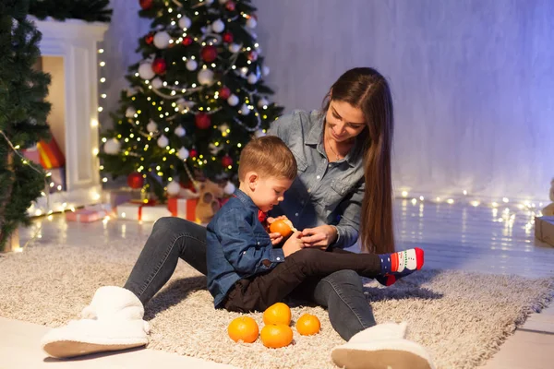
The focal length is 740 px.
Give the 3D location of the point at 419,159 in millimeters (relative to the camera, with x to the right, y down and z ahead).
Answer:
(1026, -183, 5355)

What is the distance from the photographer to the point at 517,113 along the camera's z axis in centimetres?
505

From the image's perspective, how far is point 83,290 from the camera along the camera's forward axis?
275 cm

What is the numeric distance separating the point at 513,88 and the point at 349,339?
340 cm

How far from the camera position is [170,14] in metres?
4.43

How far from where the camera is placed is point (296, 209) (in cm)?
273

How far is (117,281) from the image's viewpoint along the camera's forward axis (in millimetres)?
2895

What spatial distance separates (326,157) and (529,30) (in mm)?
2882

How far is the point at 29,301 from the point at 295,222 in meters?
0.98

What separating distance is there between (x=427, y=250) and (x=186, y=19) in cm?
193

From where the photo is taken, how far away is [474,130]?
516 centimetres

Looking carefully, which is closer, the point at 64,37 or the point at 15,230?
the point at 15,230

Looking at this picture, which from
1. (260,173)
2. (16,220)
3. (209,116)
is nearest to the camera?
(260,173)

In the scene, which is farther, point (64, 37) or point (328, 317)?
point (64, 37)

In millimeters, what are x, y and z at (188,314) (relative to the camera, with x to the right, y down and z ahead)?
(-292, 430, 2467)

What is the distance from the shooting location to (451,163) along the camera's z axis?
17.3 ft

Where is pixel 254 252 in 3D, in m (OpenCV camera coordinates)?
(-0.07, 0.22, 2.37)

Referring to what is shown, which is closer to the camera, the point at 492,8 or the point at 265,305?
the point at 265,305

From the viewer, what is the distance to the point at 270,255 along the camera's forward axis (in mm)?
2406

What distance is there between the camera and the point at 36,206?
4.39 m

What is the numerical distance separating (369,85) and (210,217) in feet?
6.95

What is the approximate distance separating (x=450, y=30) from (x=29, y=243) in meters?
3.13

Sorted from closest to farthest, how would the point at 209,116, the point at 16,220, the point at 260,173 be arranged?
the point at 260,173 < the point at 16,220 < the point at 209,116
